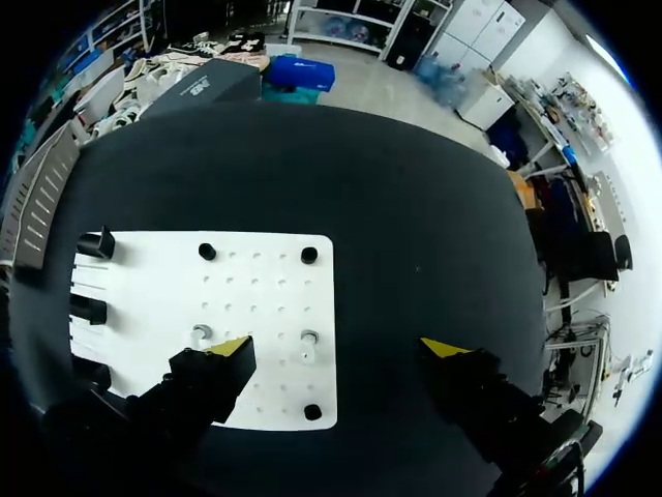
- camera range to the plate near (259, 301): 15.2 centimeters
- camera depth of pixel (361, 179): 21.3 centimeters
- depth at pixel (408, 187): 22.5 centimeters
